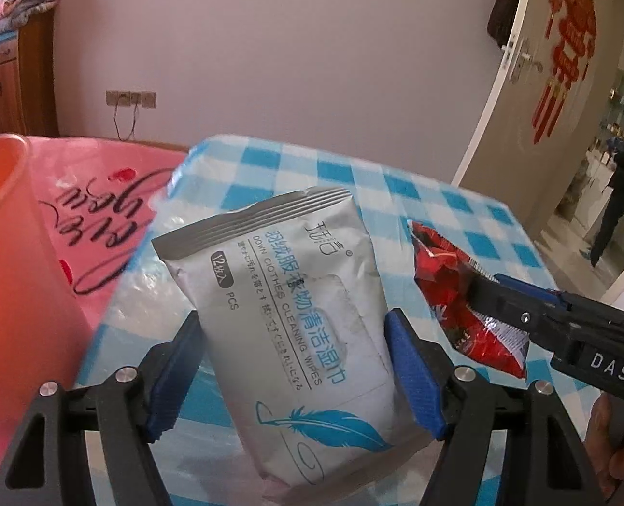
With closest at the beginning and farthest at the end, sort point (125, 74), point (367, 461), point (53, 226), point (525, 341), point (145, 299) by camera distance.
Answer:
1. point (367, 461)
2. point (525, 341)
3. point (145, 299)
4. point (53, 226)
5. point (125, 74)

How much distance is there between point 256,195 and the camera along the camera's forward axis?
0.350 metres

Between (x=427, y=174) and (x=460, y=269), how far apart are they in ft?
5.136

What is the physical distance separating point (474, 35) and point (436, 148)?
0.659 m

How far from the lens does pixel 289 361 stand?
103mm

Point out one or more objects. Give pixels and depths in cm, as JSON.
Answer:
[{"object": "checked table", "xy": [469, 207], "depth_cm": 47.5}]

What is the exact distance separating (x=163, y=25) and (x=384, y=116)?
1202 millimetres

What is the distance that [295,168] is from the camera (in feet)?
1.372

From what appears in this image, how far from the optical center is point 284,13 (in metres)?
0.987

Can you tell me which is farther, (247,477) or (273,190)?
(273,190)

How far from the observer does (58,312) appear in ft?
0.495

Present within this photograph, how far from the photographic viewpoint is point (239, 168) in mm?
386

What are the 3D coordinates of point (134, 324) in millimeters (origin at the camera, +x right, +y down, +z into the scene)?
(-137, 58, 197)

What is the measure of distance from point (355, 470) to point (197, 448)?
0.115 meters

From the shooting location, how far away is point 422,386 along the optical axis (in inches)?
3.13

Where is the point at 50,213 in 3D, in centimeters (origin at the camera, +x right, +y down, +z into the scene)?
(-46.0, -6.3, 36.8)

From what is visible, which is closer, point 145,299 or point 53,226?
point 145,299

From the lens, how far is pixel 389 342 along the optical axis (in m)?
0.111
